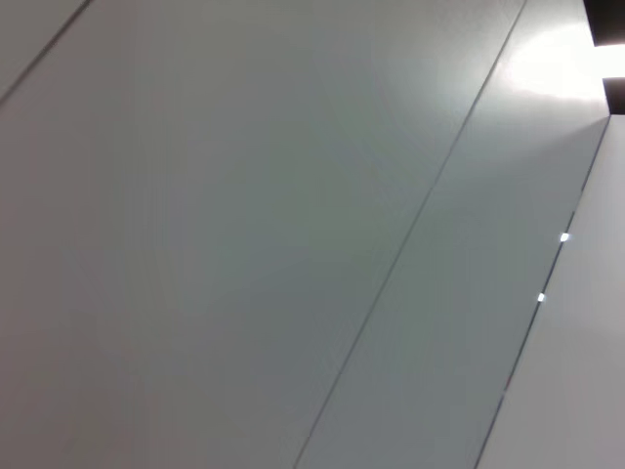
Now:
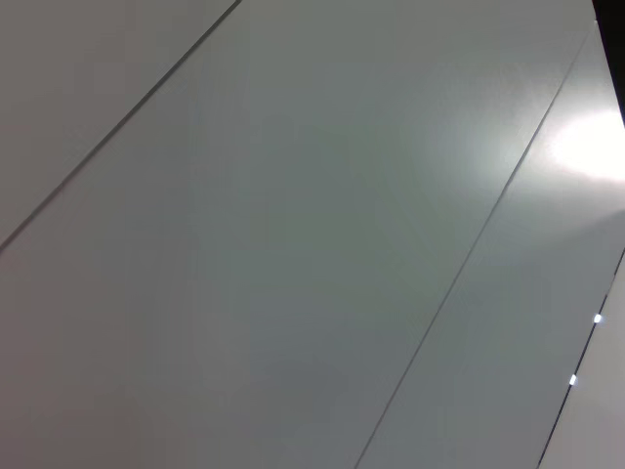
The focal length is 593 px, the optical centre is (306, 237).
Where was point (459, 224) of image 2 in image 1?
[426, 146]
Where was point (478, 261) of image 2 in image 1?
[446, 184]
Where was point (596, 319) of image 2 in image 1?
[562, 238]
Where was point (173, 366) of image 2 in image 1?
[130, 309]
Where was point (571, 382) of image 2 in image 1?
[540, 299]
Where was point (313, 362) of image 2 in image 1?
[281, 296]
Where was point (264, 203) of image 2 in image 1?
[217, 130]
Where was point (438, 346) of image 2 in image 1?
[409, 272]
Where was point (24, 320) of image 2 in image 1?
out of view
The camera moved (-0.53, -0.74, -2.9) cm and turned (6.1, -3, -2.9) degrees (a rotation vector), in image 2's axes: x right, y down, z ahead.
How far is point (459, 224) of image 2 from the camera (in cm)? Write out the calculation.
In image 1: (426, 146)
Lens distortion: small
Without the rotation = (426, 146) rotated by (-6.1, 3, 2.9) degrees = (460, 216)
Parallax in y = 216 - 224 = -8 px, too small to triangulate
Depth by eye ~ 68.3 cm
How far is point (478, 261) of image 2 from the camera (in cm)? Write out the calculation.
In image 1: (446, 184)
Lens distortion: small
Without the rotation = (446, 184) rotated by (-6.1, 3, 2.9) degrees = (480, 255)
Parallax in y = 255 - 261 = -6 px, too small to triangulate
Depth by eye ~ 71.9 cm
